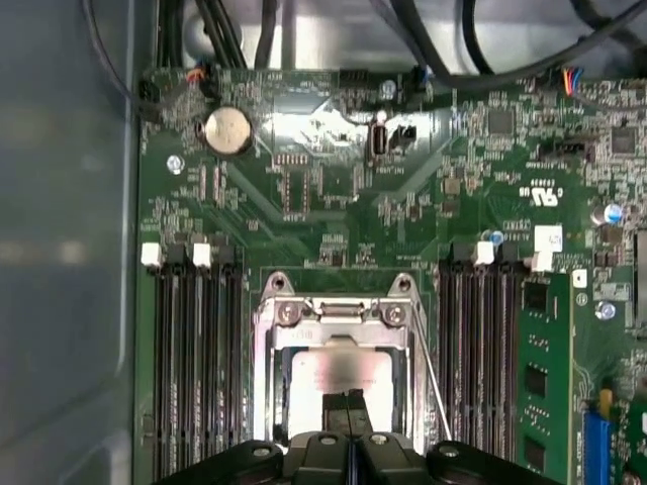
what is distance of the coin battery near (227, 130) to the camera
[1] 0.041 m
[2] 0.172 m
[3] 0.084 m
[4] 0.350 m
2
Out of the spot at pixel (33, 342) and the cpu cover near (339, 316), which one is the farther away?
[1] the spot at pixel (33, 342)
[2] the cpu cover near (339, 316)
2
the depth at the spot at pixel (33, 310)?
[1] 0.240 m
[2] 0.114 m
2
